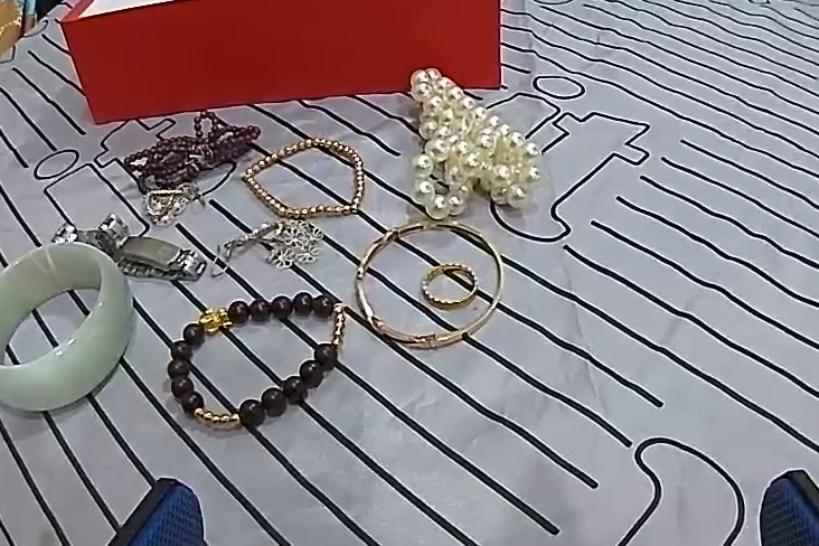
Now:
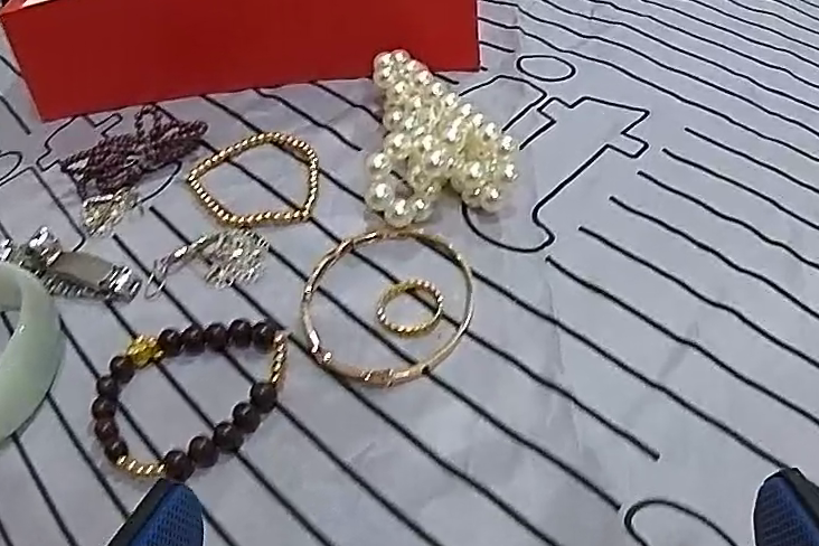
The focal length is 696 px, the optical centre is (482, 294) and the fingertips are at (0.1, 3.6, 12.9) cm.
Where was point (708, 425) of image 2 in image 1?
[703, 381]
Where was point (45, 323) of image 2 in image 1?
[121, 297]
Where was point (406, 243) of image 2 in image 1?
[443, 233]
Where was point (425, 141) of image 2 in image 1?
[461, 146]
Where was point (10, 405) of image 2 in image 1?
[90, 367]
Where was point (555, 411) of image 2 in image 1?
[576, 368]
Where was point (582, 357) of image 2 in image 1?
[597, 326]
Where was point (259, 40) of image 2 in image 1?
[298, 57]
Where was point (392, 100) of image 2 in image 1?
[427, 112]
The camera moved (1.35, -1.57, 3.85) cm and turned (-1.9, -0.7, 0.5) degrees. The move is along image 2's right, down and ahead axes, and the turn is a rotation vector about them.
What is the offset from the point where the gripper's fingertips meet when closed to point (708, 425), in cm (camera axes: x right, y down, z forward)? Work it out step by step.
Match in image 1: (703, 381)
Lens distortion: small
With the camera's turn undone = (703, 381) rotated by (1.9, 0.7, -0.5) degrees = (712, 356)
Shift in y = 356 - 425 = -69 px
Pixels from centre = 356 - 294 = 62 px
Depth = (focal length * move down - pixels from centre * move ahead) / shift = (696 * (-1.57) - 62 * 3.85) / (-69) = (-1092.72 - 238.7) / (-69) = -1331.42 / (-69) = 19.3 cm
Right of the camera: about 6.6 cm
Down from the camera: about 3.8 cm
From the fingertips = (right, down, depth) - fingertips = (6.6, 3.8, 19.3) - (0.1, 3.6, 12.9) = (6.5, 0.2, 6.4) cm
Between the fingers? no
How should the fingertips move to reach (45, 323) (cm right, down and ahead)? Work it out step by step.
Match in image 1: (121, 297)
Lens distortion: too large to triangulate
Depth by eye: about 19.8 cm
Right of the camera: about -14.5 cm
Down from the camera: about 1.0 cm
From the fingertips = (right, down, depth) - fingertips = (-14.5, 1.0, 19.8) - (0.1, 3.6, 12.9) = (-14.6, -2.6, 6.9) cm
Between the fingers? no
